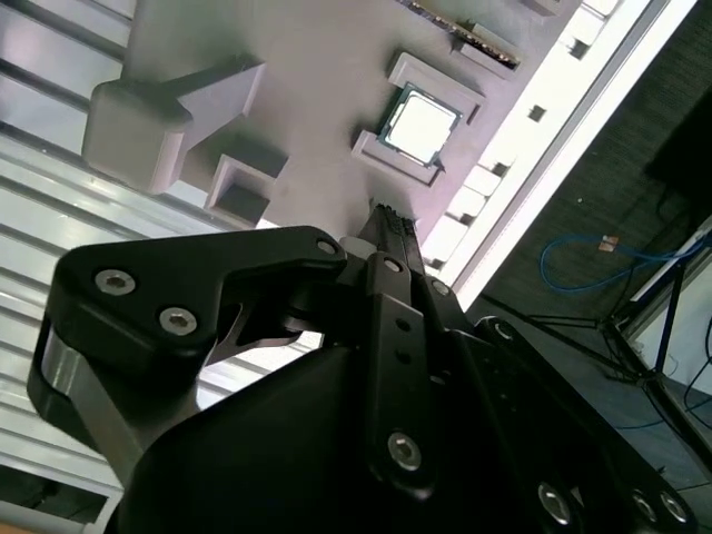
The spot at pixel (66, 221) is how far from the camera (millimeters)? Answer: 319 millimeters.
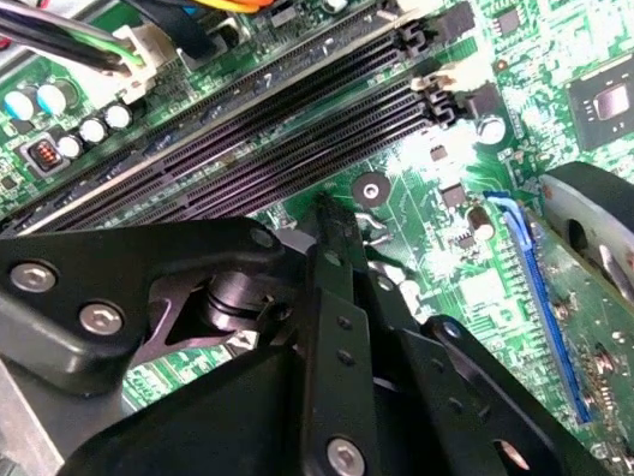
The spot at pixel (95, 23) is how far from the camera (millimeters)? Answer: 129 millimeters.
